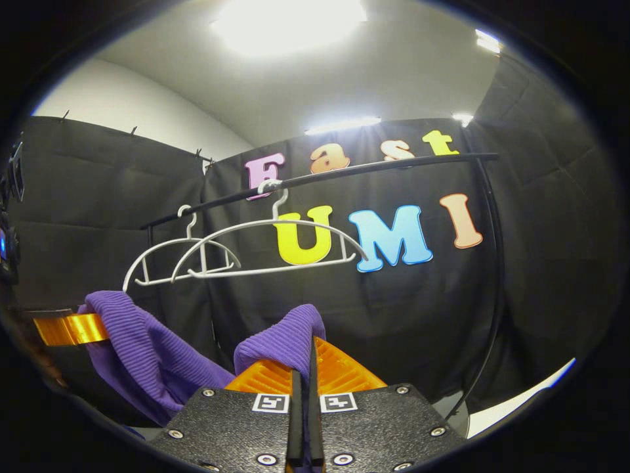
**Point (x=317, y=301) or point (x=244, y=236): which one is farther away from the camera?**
Point (x=244, y=236)

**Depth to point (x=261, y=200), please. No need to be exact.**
1152 mm

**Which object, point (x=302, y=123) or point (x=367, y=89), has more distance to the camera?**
Point (x=302, y=123)

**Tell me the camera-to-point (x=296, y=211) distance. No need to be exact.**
1062 mm

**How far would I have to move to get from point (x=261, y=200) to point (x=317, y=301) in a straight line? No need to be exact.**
700 mm

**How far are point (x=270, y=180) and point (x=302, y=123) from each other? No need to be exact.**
2643 mm

